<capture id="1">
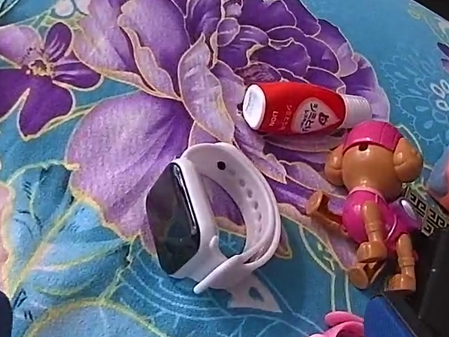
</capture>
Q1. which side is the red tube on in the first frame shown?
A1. right

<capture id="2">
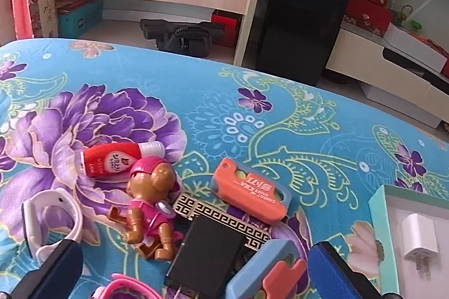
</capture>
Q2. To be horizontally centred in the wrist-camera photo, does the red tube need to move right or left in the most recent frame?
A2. right

